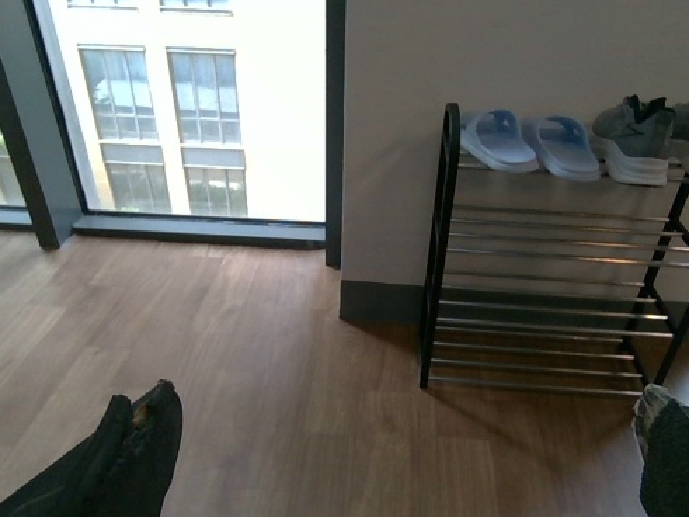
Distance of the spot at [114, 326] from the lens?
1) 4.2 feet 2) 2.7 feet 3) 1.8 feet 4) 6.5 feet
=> 1)
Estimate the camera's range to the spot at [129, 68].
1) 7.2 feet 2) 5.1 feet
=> 2)
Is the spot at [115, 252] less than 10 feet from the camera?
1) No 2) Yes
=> 2)
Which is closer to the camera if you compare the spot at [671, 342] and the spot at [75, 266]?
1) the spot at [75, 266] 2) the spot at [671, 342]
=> 2)
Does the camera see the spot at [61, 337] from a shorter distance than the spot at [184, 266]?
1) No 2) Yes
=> 2)
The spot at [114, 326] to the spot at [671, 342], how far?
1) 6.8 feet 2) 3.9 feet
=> 2)
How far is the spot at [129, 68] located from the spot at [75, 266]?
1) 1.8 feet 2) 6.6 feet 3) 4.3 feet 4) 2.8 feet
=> 1)
